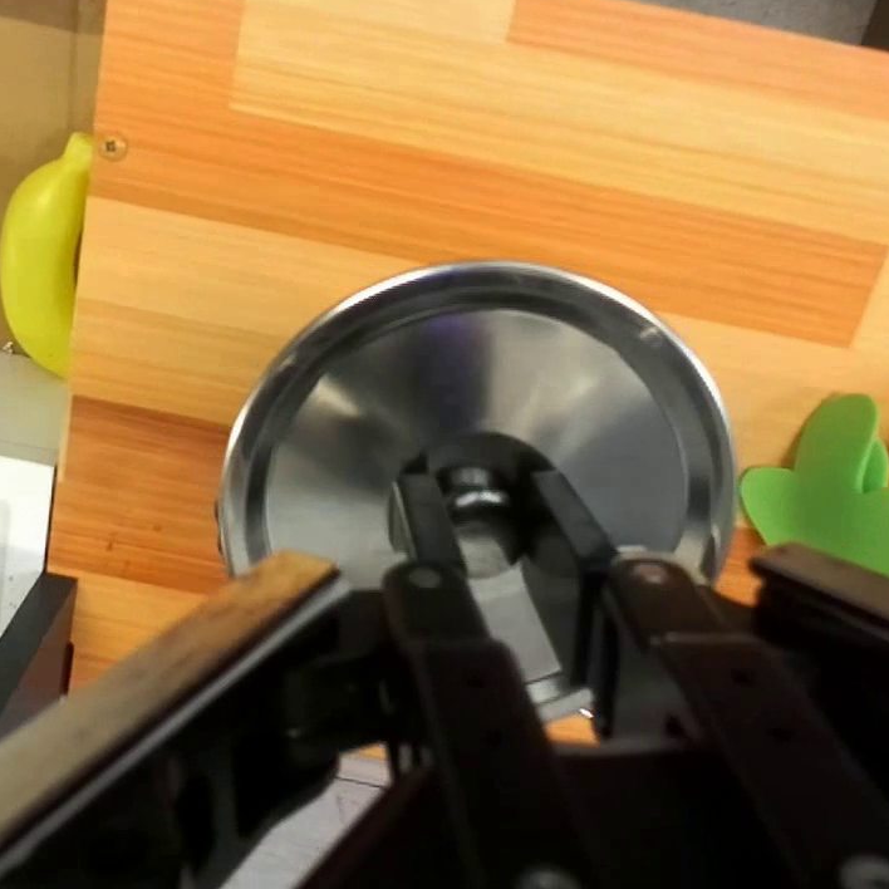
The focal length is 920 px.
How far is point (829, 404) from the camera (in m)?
0.267
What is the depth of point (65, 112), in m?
0.349
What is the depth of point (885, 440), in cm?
27.3
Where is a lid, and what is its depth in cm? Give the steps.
Pixel: (465, 353)
Edge pixels: (234, 426), (724, 417)
Size in pixels = √((724 − 234)² + (426 − 417)²) = 490 px
Physical size ≈ 9.3 cm
Distance from the camera = focal length × physical size ÷ size in pixels = 920 × 9.3 ÷ 490 = 17.5 cm
